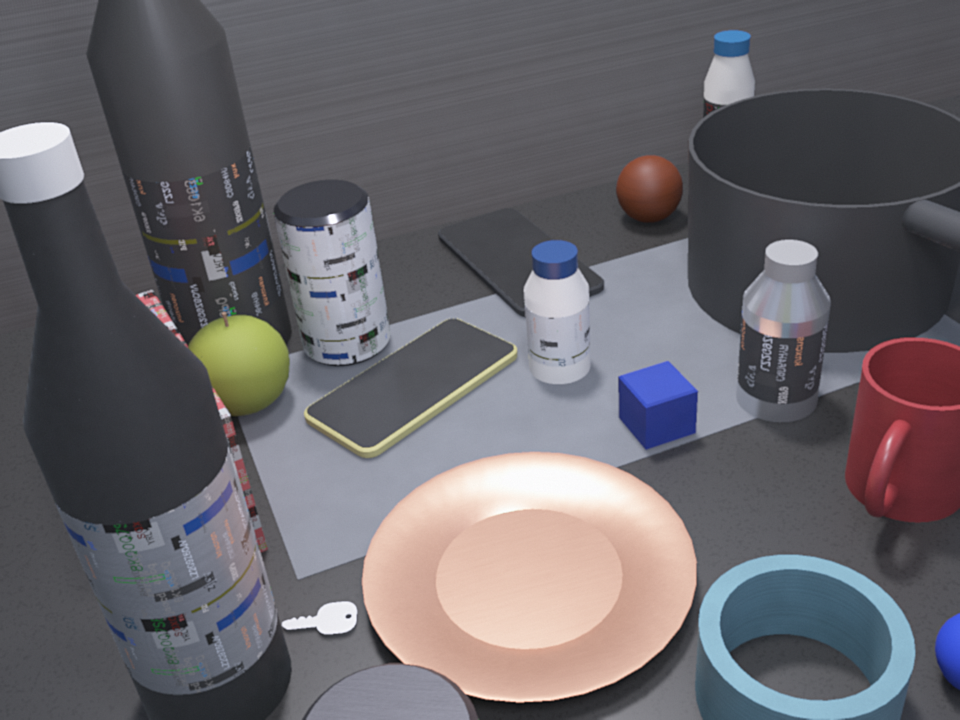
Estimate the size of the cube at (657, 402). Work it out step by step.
Actual size ≈ 4.9 cm
Opposite edges: (646, 368), (670, 441)
Size in pixels = √((670 − 646)² + (441 − 368)²) = 77 px
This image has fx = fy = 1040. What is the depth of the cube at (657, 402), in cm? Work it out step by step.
Depth = focal length × actual size / size in pixels = 1040 × 4.9 / 77 = 66.2 cm
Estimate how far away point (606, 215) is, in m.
0.919
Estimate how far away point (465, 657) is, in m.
0.526
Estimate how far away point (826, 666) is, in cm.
51.8
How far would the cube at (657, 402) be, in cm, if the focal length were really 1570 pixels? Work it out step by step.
Depth = focal length × actual size / size in pixels = 1570 × 4.9 / 77 = 99.9 cm
